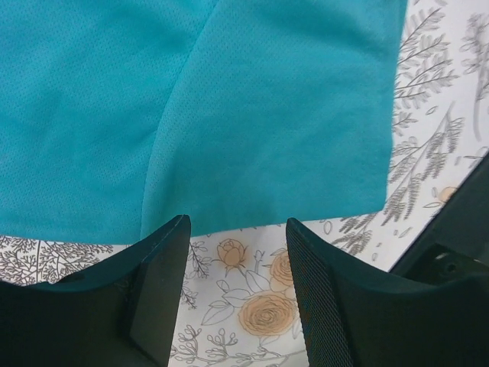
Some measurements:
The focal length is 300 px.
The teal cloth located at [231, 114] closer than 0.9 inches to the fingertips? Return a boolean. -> False
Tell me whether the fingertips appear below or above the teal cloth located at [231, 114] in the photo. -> Below
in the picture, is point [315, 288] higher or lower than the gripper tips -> Lower
